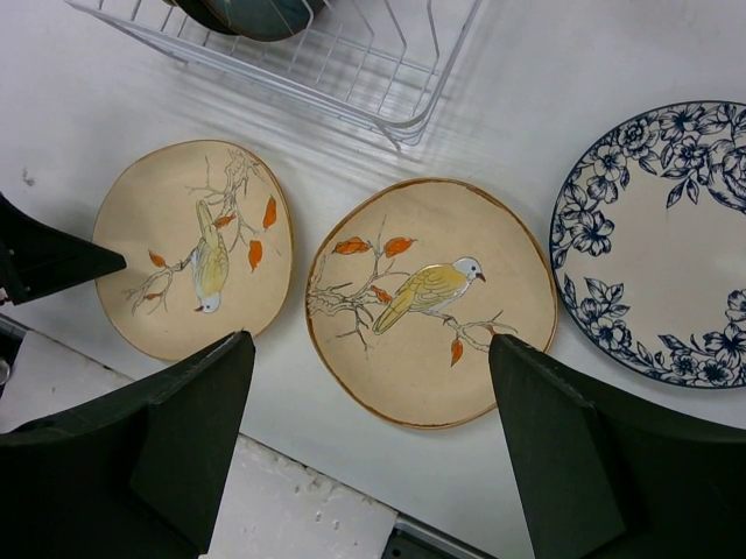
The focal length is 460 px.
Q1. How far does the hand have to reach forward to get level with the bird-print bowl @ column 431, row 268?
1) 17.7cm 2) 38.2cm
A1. 1) 17.7cm

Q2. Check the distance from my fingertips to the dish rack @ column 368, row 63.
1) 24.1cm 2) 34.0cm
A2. 2) 34.0cm

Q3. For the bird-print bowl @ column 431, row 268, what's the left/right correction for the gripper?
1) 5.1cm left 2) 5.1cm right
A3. 2) 5.1cm right

